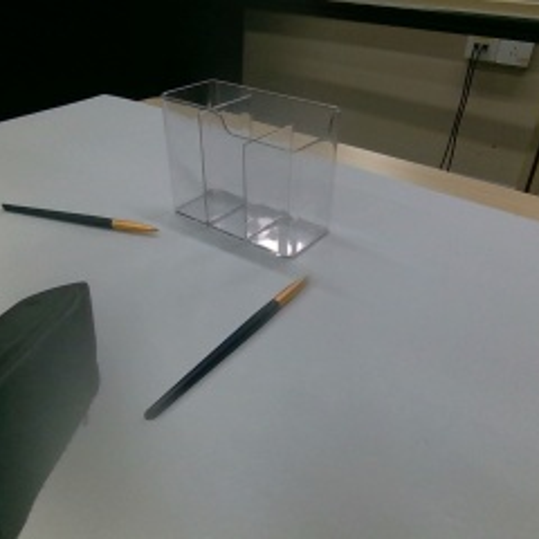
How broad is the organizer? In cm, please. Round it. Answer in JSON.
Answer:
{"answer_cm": 13}
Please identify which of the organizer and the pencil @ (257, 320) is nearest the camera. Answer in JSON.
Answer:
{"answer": "pencil"}
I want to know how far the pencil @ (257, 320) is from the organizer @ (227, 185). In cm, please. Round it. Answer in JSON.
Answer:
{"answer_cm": 12}
